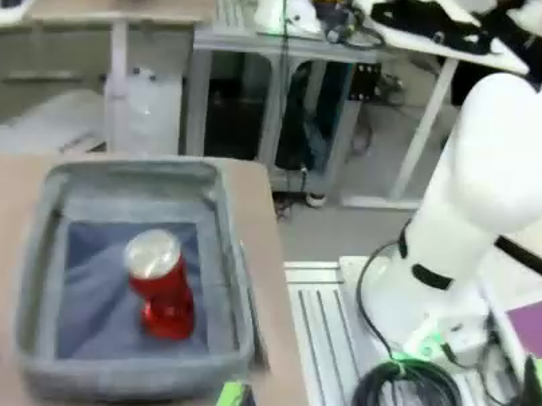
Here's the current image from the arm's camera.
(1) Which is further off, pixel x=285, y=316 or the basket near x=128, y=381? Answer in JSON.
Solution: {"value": "pixel x=285, y=316"}
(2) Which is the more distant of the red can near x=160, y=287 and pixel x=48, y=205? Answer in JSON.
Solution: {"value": "pixel x=48, y=205"}
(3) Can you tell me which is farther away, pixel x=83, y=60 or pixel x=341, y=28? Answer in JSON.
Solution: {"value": "pixel x=83, y=60"}
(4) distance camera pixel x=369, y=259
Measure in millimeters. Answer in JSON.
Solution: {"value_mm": 799}
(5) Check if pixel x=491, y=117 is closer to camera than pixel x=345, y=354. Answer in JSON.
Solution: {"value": true}
